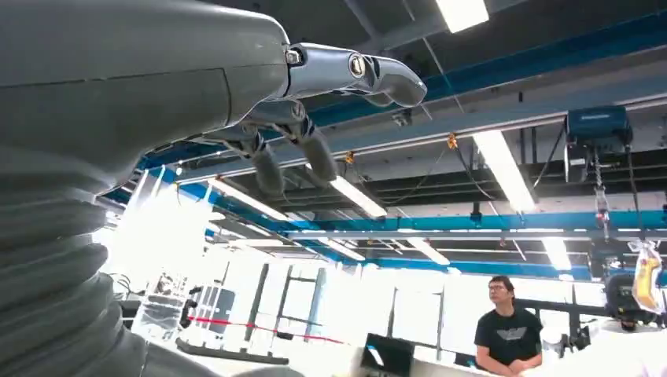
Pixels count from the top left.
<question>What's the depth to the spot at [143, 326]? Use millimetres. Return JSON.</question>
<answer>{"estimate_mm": 488}</answer>
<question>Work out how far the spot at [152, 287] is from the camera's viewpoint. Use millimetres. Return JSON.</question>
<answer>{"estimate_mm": 515}</answer>
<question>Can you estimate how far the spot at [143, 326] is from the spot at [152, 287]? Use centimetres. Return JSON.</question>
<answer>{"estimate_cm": 5.7}</answer>
